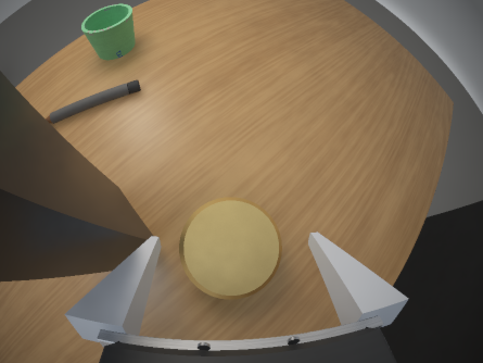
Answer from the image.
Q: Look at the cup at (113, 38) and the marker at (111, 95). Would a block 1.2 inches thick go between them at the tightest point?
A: Yep.
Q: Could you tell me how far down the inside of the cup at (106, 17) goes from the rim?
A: 2.2 inches.
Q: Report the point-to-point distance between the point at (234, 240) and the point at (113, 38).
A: 11.2 inches.
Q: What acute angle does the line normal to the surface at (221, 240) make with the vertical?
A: 0°.
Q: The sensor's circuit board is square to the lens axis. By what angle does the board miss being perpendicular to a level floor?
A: 70°.
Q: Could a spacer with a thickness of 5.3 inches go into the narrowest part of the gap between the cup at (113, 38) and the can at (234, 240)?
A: Yep.
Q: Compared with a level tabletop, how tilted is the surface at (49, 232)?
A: 90°.
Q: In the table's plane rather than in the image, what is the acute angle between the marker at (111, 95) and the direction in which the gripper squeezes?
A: 18°.
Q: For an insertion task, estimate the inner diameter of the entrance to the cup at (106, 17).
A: 2.5 inches.
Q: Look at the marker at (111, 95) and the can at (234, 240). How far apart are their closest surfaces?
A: 6.4 inches.
